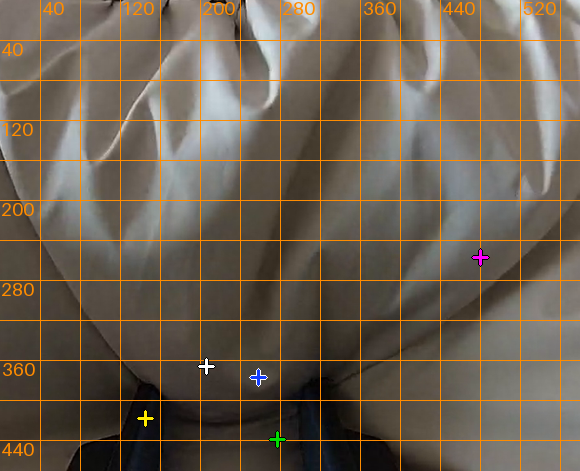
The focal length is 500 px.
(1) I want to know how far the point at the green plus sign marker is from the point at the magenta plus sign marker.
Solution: 2.5 inches
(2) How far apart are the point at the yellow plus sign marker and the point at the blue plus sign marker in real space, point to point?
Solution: 1.0 inches
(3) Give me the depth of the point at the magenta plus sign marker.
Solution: 3.9 inches
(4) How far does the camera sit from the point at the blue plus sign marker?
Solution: 4.1 inches
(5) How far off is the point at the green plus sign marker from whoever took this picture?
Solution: 4.5 inches
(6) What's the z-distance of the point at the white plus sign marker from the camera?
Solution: 4.0 inches
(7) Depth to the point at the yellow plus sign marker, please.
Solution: 3.9 inches
